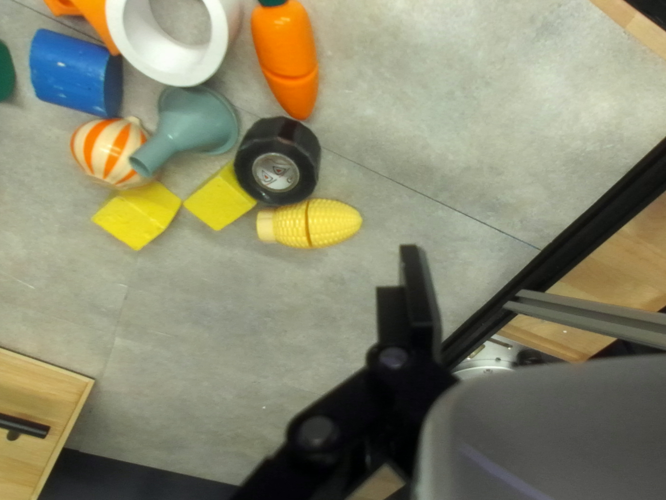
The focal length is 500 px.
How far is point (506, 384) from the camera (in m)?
0.08
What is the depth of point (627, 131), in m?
0.34
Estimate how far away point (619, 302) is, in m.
0.45
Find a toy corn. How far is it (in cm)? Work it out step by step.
Location: (311, 223)
Opposite edges: (256, 223), (362, 223)
Apparent span = 362 - 256 = 106 px
Physical span: about 7.9 cm
Distance from the camera = focal length * physical span / apparent span = 500 * 7.9 / 106 = 37.3 cm
